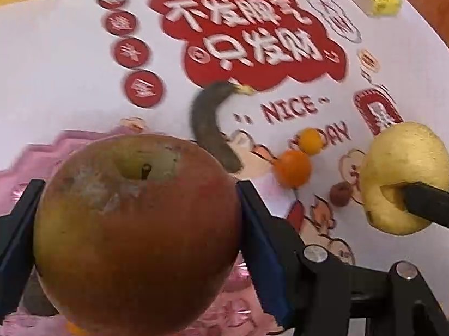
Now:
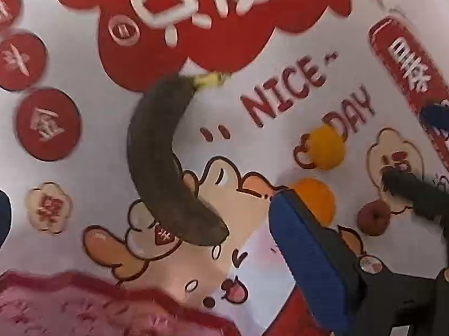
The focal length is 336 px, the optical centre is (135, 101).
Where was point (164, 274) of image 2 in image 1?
hidden
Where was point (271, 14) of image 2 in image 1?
[289, 68]
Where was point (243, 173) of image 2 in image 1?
[256, 144]
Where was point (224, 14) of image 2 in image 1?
[260, 61]
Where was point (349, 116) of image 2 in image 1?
[330, 134]
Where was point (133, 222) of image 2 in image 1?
hidden
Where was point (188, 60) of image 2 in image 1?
[233, 79]
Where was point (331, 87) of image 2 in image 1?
[321, 116]
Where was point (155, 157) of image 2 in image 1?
[208, 111]
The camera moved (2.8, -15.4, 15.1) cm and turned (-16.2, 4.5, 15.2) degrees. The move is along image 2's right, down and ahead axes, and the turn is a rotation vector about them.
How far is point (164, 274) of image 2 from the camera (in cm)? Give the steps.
Same point in image 1: hidden, so can't triangulate
Depth by eye ≈ 22.3 cm
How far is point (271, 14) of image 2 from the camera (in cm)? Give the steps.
Same point in image 1: (289, 68)
Lens distortion: too large to triangulate
Depth by eye ≈ 30.9 cm
